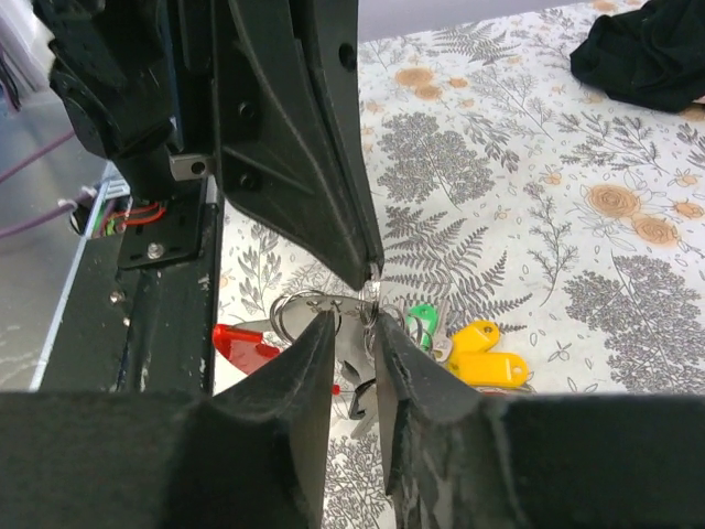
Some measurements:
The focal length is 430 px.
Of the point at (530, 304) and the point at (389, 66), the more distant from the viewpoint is the point at (389, 66).
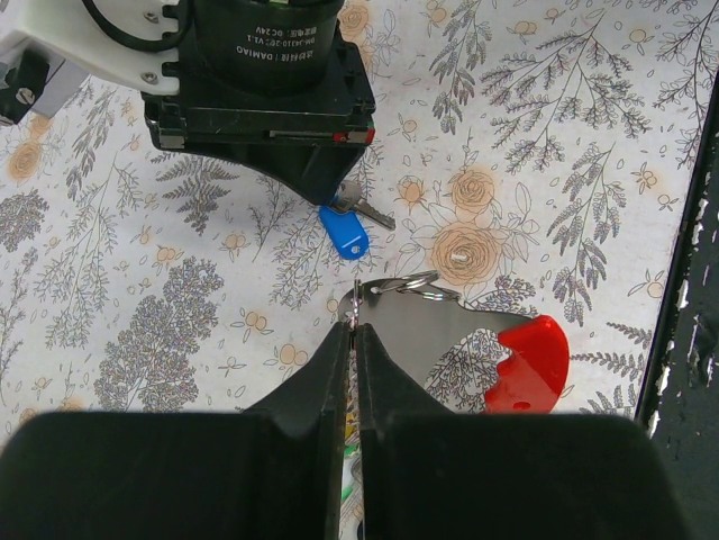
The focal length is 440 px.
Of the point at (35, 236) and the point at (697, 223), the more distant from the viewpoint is the point at (35, 236).
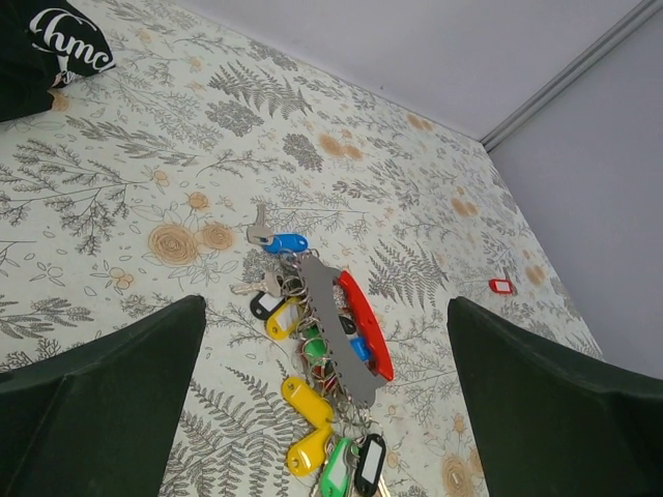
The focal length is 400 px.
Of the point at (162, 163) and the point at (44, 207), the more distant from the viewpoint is the point at (162, 163).
